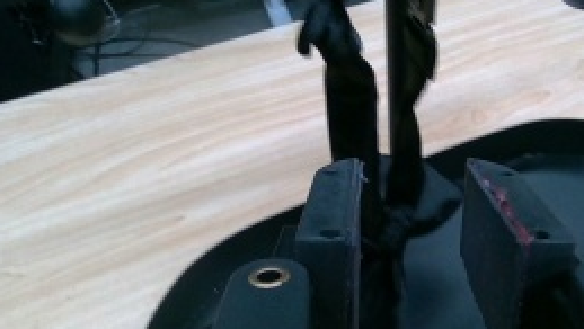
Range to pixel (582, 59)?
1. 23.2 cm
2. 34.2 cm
2
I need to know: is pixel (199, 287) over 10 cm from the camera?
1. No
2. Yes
2
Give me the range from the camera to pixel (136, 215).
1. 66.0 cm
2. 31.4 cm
2
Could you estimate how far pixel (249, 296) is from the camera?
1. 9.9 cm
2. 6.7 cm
2
